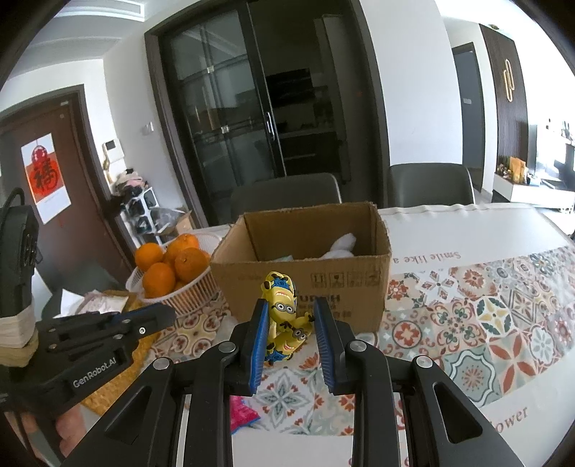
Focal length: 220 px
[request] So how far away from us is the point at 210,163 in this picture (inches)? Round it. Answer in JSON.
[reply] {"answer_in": 62}
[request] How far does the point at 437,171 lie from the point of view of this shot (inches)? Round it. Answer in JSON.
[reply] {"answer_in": 25}
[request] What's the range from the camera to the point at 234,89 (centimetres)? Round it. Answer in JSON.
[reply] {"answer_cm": 121}
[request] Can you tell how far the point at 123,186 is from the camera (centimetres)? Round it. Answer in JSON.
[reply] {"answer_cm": 137}
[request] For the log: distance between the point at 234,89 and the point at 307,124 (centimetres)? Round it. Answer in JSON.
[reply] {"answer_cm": 61}
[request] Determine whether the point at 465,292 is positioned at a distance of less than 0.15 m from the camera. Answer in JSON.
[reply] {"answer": false}
